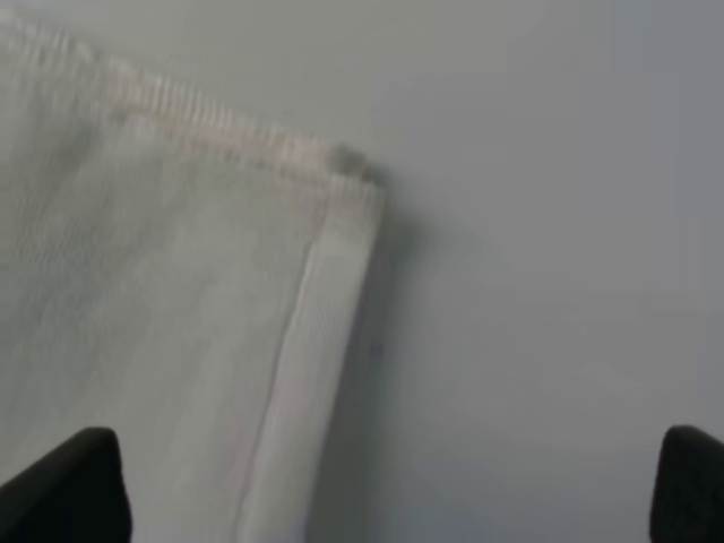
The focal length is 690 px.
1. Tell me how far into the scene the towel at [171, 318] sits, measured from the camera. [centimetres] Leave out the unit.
20.2
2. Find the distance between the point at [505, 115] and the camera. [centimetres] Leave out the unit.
24.8
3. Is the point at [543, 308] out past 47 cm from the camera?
No.
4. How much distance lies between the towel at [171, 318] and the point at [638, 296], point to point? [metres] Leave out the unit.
0.163
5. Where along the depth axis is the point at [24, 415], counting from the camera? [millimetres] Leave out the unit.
187
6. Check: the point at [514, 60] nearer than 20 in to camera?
Yes.
